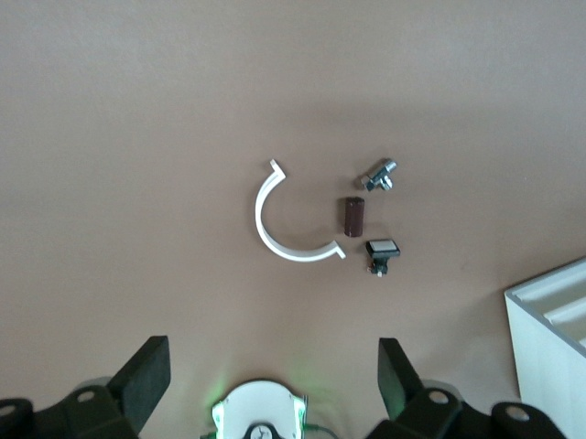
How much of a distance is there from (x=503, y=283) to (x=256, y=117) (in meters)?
0.565

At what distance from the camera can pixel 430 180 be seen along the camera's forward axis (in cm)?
58.3

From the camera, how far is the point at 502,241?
2.137 ft

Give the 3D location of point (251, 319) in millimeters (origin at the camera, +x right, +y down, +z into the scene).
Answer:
(-81, 175, 643)

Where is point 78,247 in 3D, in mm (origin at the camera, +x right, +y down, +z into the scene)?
(-338, 37, 547)

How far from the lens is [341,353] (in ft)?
2.311

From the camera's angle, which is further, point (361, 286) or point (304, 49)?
point (361, 286)

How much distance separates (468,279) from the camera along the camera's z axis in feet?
2.212

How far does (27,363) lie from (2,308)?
0.117 meters

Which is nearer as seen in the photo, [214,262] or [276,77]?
[276,77]

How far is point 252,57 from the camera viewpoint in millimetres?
476

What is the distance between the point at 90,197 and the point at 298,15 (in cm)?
39.1

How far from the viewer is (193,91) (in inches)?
19.01

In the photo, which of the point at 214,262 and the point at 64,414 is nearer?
the point at 64,414

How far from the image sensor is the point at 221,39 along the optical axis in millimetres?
463

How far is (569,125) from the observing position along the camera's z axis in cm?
57.8

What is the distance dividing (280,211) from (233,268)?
12.7 centimetres

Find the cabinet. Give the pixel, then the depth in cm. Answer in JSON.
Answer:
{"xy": [549, 339], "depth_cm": 59.1}
